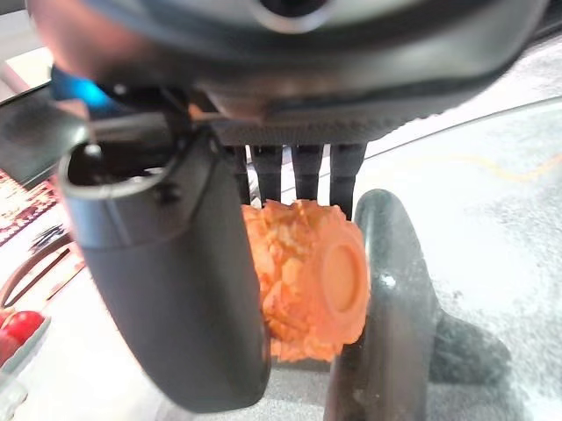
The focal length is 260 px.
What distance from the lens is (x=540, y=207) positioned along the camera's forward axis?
0.449 ft

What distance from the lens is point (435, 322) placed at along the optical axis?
0.132m

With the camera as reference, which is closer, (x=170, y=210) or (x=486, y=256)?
(x=170, y=210)

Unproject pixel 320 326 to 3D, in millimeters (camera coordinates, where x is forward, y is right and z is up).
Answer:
(91, 14, -37)

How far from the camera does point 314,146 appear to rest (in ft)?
0.365

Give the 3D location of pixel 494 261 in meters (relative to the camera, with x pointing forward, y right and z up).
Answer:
(0.133, 0.108, -0.021)

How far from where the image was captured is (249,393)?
70mm

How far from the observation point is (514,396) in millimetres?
96

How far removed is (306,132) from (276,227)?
4.2 centimetres

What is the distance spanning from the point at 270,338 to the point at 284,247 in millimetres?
30

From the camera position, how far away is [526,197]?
14.6 centimetres

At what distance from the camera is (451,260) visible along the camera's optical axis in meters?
0.148

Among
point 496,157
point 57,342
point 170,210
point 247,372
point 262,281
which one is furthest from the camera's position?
point 57,342

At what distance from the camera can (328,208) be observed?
0.341ft

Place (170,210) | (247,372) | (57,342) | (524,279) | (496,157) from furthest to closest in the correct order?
(57,342), (496,157), (524,279), (247,372), (170,210)

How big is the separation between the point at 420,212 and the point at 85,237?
0.196m

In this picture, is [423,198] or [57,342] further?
[57,342]

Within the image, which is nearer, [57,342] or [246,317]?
[246,317]

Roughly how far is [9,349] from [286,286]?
41.3 centimetres

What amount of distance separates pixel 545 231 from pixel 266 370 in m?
0.147

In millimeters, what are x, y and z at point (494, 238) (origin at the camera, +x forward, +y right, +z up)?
(141, 115, -10)

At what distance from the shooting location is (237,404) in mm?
70

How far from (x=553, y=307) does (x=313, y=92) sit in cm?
13.4
